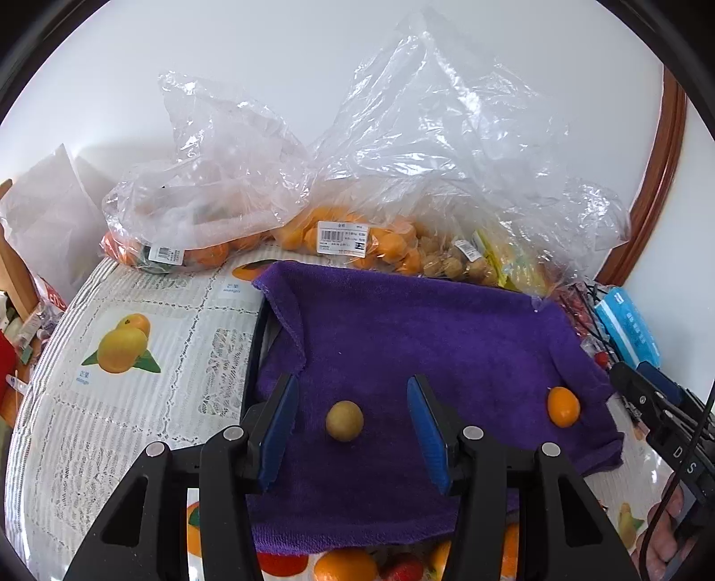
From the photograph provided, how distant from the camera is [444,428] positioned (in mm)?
79

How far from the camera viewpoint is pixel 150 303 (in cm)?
21.2

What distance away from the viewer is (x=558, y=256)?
0.202m

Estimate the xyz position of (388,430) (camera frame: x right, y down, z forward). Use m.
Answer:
(0.024, 0.083, 0.176)

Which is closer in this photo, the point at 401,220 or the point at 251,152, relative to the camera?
the point at 251,152

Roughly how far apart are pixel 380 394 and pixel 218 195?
19.3 cm

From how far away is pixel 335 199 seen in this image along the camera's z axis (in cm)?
25.2

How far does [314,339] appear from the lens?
0.220 m

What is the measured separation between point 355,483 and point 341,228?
0.244 metres

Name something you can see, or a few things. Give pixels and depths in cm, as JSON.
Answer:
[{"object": "small olive-brown round fruit", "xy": [344, 421], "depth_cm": 15.4}, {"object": "fruit-print tablecloth", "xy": [133, 357], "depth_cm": 17.0}, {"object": "purple towel", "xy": [425, 339], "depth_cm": 24.5}]

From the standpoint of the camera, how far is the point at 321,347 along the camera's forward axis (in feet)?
0.708

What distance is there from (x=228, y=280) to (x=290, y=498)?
0.671 feet

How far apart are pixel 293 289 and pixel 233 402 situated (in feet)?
0.349

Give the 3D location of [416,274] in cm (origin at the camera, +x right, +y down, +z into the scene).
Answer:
(7.3, -4.1, 31.0)

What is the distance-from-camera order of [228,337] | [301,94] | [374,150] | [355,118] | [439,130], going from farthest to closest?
1. [301,94]
2. [228,337]
3. [355,118]
4. [374,150]
5. [439,130]

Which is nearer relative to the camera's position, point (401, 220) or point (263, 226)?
point (263, 226)

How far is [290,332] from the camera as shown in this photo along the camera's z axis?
0.654ft

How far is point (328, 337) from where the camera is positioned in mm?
224
